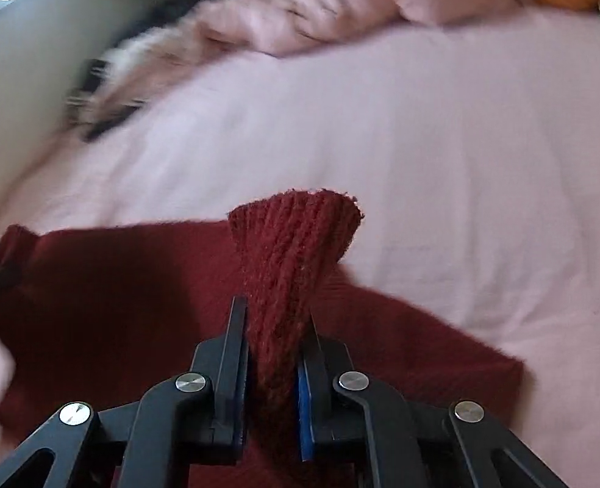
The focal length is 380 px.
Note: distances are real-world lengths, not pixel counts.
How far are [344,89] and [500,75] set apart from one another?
0.837ft

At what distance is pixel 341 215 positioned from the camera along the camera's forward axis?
109 millimetres

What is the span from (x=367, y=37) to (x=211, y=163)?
43.1 centimetres

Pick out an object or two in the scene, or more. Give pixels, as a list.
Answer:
- sweater (122, 306)

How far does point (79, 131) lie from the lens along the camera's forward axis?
1.070m

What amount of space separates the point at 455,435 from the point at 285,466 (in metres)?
0.054

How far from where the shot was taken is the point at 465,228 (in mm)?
314

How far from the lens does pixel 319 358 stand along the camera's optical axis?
0.091 metres

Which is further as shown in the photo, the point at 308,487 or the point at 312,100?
the point at 312,100

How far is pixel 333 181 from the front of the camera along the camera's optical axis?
16.99 inches

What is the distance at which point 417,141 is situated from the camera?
418 mm

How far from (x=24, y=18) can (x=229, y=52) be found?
83.6 centimetres

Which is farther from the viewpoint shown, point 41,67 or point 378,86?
point 41,67

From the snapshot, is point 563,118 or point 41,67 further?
point 41,67

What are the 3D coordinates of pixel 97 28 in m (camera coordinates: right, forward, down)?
(-0.825, 1.195, -0.885)

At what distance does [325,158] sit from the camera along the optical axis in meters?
0.469

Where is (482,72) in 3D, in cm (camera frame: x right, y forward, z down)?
(26.7, 45.2, -23.7)

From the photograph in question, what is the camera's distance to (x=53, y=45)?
1.031m
